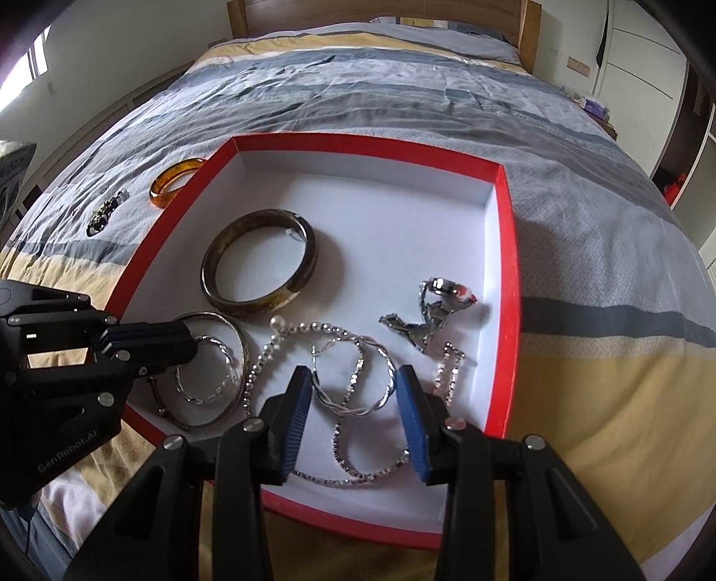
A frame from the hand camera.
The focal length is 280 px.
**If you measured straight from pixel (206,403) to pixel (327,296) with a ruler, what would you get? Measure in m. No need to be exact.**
0.09m.

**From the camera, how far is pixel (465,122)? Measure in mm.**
268mm.

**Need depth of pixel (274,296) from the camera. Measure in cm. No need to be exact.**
14cm.

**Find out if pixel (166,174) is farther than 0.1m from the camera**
Yes.

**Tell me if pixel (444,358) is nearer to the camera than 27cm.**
Yes.

